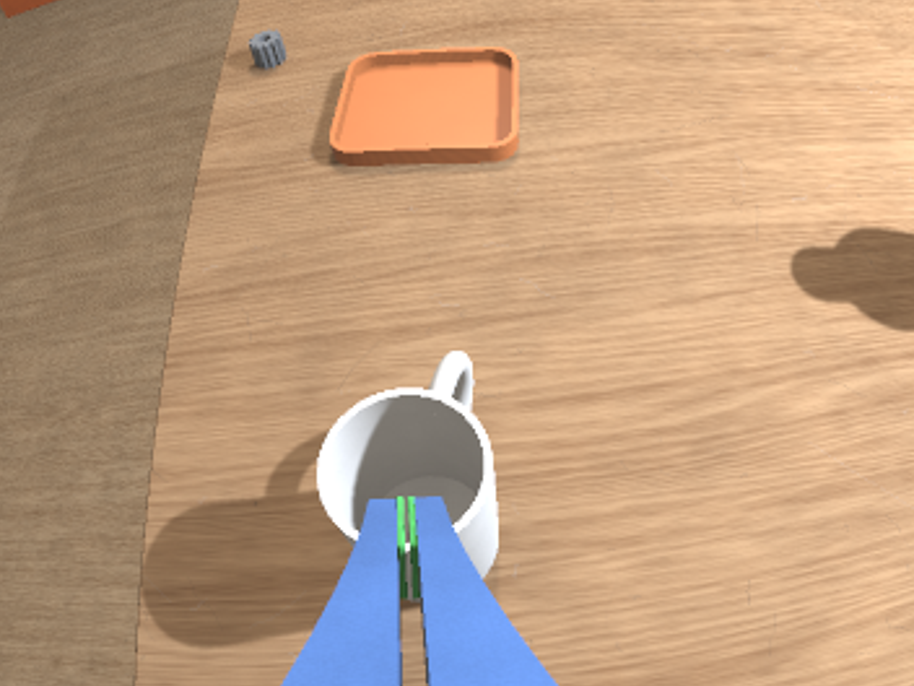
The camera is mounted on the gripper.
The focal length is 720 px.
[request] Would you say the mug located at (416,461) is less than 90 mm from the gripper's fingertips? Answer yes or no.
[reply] No.
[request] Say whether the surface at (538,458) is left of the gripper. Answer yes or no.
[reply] No.
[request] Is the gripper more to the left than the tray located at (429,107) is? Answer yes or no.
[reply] Yes.
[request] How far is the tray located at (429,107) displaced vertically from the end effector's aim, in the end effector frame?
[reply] Up: 150 mm.
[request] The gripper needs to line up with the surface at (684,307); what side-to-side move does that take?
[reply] Right: 158 mm.
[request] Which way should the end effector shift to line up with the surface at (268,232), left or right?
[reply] Left.
